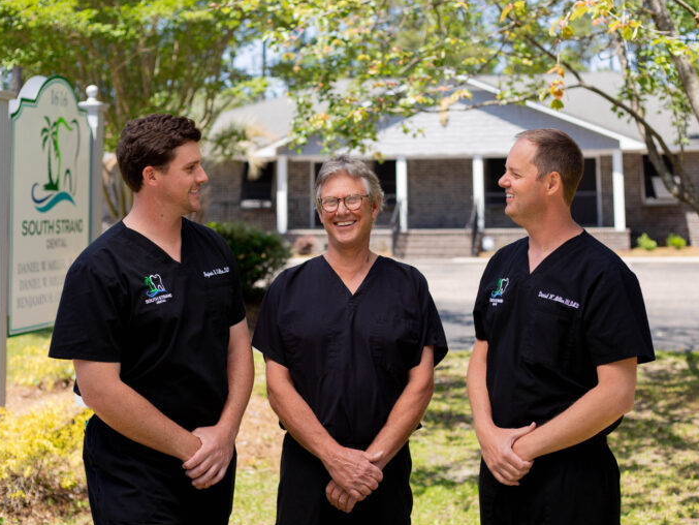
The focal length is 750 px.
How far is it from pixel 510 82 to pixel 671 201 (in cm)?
1994

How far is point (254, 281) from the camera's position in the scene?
41.2ft

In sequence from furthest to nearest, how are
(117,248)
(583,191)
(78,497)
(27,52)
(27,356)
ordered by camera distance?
1. (583,191)
2. (27,52)
3. (27,356)
4. (78,497)
5. (117,248)

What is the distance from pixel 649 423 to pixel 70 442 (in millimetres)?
4919

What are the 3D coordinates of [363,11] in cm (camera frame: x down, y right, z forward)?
(-243, 14, 726)

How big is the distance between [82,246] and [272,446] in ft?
7.44

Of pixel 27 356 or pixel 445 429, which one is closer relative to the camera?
pixel 445 429

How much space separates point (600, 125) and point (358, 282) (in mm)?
23906

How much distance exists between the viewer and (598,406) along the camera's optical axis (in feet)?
8.07

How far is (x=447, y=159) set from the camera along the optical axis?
1089 inches

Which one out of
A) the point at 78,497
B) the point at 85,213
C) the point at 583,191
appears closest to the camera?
the point at 78,497

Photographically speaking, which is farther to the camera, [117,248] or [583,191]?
[583,191]

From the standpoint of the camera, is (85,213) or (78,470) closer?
(78,470)

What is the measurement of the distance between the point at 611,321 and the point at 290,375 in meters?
1.18

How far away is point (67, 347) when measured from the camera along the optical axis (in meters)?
2.42

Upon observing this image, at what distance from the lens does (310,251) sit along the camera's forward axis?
25.6m

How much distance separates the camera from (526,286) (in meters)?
2.65

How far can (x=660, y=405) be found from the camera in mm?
7329

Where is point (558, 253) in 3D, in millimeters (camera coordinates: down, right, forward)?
(-31, 736, 2639)

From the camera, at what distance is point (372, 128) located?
7.57m

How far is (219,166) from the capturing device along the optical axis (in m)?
27.3

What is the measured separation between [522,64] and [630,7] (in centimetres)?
298

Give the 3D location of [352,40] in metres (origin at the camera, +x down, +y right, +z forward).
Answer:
(-2.24, 0.03, 7.57)
